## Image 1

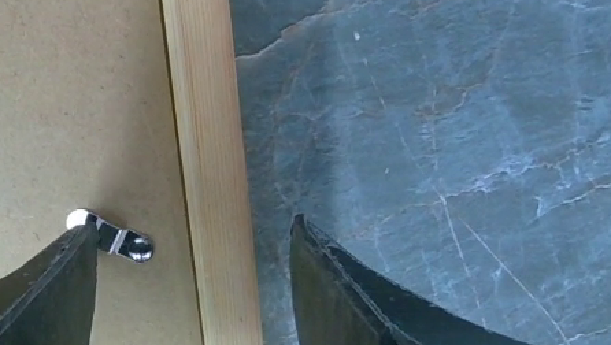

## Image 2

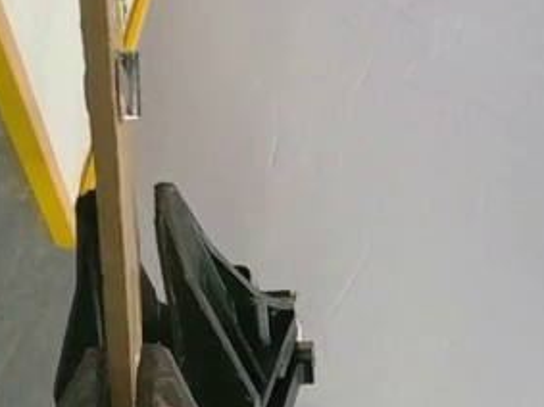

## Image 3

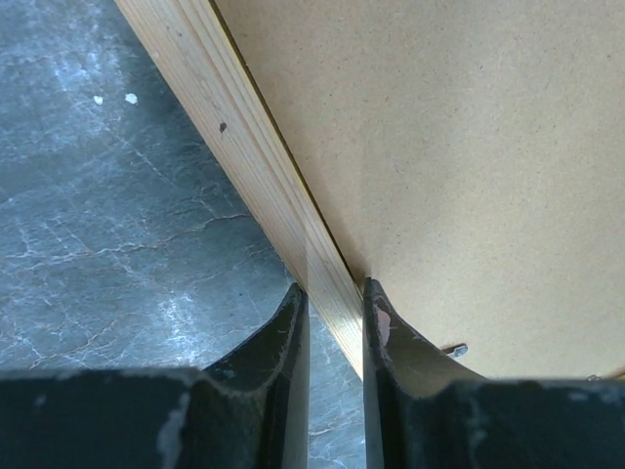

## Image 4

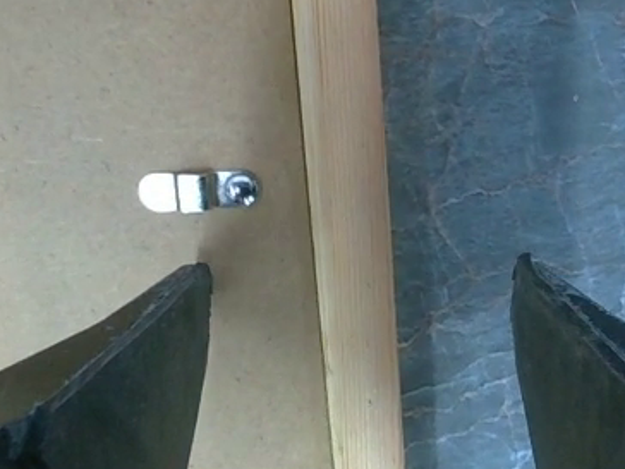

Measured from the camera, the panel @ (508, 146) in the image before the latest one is 14 centimeters away.
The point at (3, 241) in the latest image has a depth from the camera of 17 centimeters.
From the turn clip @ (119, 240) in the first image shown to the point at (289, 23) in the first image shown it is 7 centimeters.
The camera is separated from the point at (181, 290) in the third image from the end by 26 centimeters.
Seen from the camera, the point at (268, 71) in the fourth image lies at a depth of 15 centimeters.
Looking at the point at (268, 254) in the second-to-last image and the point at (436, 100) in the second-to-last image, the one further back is the point at (268, 254) in the second-to-last image.
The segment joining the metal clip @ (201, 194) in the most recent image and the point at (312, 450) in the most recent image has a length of 7 centimeters.
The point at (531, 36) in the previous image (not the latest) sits 12 centimeters from the camera.
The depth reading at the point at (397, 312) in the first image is 9 centimeters.
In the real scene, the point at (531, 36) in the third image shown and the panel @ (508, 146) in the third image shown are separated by 3 centimeters, point to point.
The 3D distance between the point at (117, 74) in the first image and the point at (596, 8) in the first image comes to 13 centimeters.
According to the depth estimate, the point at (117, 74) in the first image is 15 centimeters from the camera.
